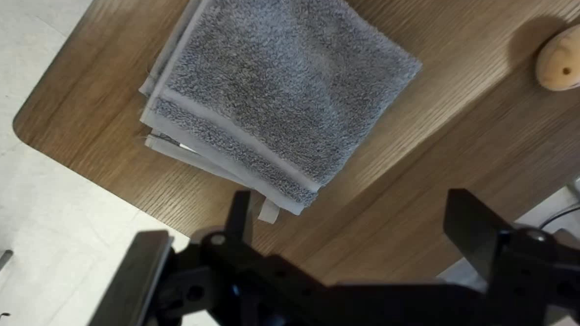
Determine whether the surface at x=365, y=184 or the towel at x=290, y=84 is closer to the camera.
Depth-wise, of the surface at x=365, y=184 and the towel at x=290, y=84, the nearer is the towel at x=290, y=84.
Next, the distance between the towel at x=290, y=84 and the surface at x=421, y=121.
The distance from the towel at x=290, y=84 to the surface at x=421, y=121 is 131mm.
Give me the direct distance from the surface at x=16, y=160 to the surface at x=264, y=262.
The surface at x=264, y=262 lies at a distance from the surface at x=16, y=160 of about 1190mm.
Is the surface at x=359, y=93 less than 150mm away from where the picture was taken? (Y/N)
N
